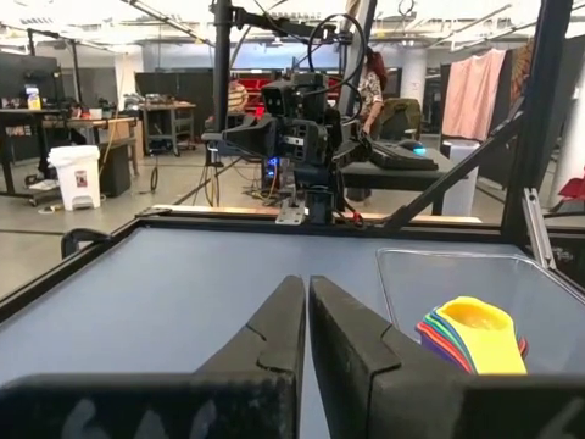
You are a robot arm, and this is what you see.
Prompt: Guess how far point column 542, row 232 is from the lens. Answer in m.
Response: I'd estimate 0.676 m.

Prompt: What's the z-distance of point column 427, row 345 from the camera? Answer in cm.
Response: It's roughly 34.7 cm from the lens.

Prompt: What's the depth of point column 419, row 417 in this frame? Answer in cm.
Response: Approximately 4.4 cm.

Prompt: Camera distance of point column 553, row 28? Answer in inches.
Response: It's 25.6 in away.

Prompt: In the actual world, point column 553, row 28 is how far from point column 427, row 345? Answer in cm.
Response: 59.3 cm

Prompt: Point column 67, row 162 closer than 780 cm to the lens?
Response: yes

